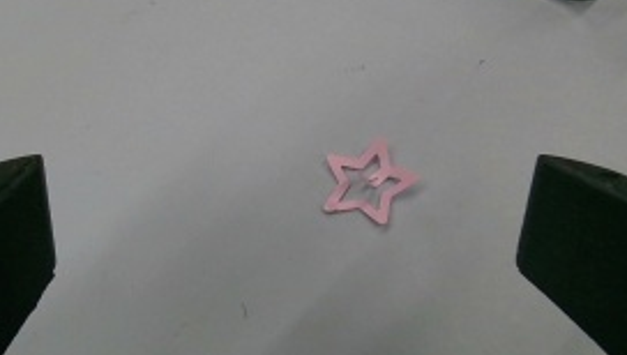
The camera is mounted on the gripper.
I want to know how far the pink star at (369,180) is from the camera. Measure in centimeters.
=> 17.0
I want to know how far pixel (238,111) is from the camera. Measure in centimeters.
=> 18.8
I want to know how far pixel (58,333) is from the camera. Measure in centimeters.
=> 15.1
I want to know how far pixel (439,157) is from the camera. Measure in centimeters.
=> 17.3
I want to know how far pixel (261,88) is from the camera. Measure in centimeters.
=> 19.2
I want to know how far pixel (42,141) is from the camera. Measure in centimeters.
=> 18.7
